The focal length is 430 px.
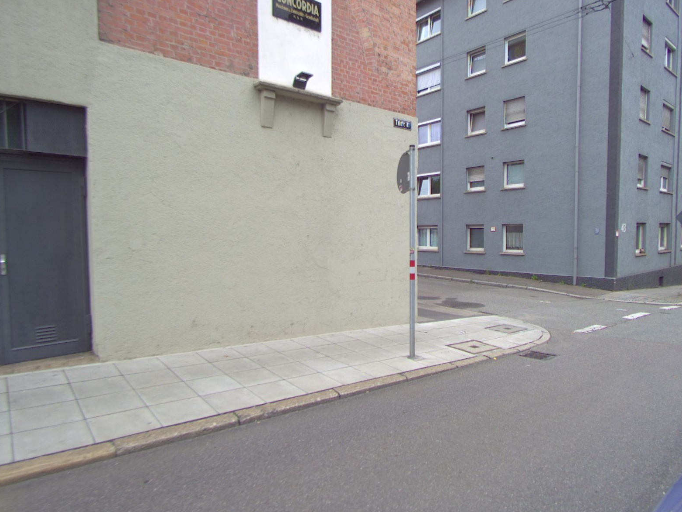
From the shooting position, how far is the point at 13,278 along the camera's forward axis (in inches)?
195

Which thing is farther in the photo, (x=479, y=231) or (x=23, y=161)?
(x=479, y=231)

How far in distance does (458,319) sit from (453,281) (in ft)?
29.2

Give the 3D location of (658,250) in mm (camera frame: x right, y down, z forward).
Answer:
(13922, -217, 18508)

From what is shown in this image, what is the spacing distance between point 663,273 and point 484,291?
1007 centimetres

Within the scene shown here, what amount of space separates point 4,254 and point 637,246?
19444 millimetres

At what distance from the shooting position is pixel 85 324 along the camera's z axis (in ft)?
17.7

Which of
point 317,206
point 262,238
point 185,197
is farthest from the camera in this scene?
point 317,206

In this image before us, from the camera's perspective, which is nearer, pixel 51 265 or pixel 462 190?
pixel 51 265

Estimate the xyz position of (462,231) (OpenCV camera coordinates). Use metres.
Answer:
(5.94, -1.13, 20.94)

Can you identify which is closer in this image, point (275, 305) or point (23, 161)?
point (23, 161)

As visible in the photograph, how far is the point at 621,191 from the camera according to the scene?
51.1 ft

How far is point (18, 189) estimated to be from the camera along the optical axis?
4966mm

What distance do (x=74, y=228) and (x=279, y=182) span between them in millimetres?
2770

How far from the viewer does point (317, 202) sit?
7170 mm

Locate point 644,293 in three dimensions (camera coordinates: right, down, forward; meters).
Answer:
(10.67, 1.26, 14.88)

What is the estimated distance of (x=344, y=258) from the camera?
7576 millimetres

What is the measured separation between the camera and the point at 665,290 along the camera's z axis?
639 inches

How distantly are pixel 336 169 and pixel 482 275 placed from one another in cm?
1330

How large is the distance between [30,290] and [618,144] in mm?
17644

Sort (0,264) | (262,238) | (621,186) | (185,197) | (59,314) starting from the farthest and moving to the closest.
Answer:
(621,186)
(262,238)
(185,197)
(59,314)
(0,264)

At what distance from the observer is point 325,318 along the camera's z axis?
7.36 metres

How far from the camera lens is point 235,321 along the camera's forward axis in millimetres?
6389
